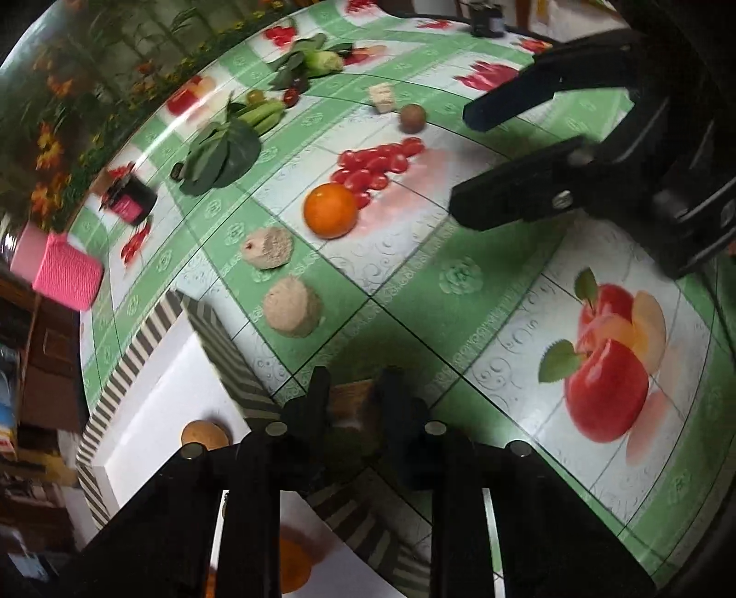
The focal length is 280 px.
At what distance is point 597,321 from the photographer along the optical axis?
103mm

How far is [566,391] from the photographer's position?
0.098 m

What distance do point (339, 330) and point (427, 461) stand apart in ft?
0.280

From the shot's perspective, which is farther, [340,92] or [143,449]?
[340,92]

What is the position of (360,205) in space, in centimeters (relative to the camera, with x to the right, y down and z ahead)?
(0.4, -6.0, 17.0)

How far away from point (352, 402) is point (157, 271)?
224 mm

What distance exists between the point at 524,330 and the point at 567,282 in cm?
3.8

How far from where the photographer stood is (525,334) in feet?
0.377

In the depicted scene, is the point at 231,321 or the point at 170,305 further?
the point at 231,321

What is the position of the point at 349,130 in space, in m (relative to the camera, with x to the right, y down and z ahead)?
(-0.004, -0.142, 0.206)

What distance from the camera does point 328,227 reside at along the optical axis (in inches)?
5.96

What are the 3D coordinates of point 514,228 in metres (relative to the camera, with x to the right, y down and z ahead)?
(0.089, -0.040, 0.136)

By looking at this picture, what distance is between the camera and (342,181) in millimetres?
183

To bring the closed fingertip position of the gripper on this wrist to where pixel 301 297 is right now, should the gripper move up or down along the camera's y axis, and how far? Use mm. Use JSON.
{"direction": "up", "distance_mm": 37}

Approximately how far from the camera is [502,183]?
6.8cm

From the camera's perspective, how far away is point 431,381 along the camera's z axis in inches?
4.80

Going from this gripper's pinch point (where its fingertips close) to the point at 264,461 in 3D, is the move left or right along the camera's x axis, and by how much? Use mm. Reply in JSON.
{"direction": "left", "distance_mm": 23}

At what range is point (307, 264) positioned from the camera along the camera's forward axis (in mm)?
166

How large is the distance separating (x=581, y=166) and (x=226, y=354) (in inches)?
6.45

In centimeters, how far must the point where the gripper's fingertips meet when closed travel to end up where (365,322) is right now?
2.7

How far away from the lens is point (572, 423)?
3.59 inches

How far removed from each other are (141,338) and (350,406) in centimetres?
14.0

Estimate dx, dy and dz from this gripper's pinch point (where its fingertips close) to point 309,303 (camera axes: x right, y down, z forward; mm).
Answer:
(-21, -34, 6)

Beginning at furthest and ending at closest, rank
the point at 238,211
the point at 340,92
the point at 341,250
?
1. the point at 340,92
2. the point at 238,211
3. the point at 341,250

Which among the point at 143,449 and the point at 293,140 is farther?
the point at 293,140

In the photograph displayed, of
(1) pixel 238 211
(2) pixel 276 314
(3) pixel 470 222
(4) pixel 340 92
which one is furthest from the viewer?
(4) pixel 340 92

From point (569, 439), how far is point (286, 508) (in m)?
0.140
